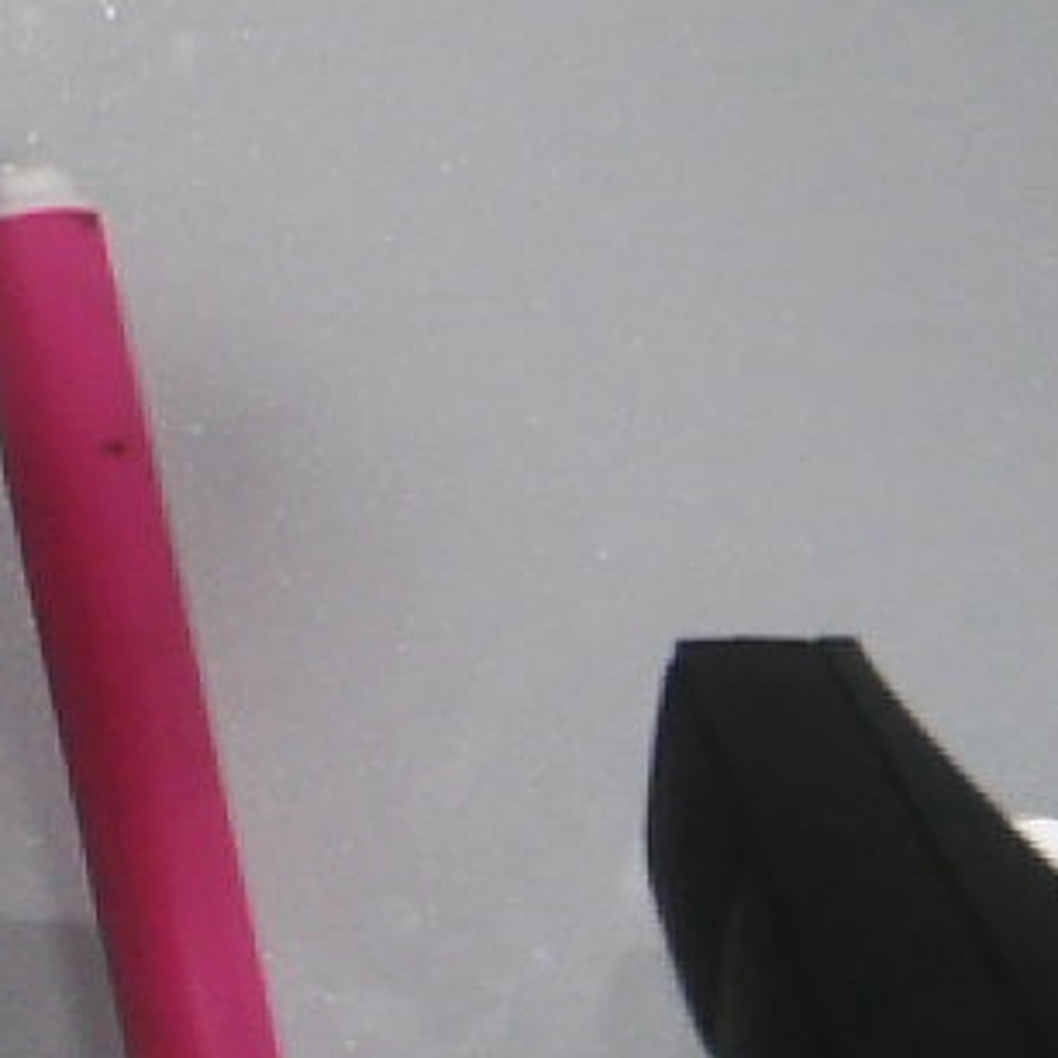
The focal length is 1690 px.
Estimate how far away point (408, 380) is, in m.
0.187
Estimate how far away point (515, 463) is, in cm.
18.7
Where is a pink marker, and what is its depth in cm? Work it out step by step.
Position in the image: (108, 597)
Edges: (62, 733), (203, 703)
Size in pixels = √((203 - 62)² + (733 - 703)²) = 144 px
True size ≈ 1.4 cm
Distance from the camera = focal length · true size / size in pixels = 1690 · 1.4 / 144 = 16.4 cm
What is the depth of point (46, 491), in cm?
16.8
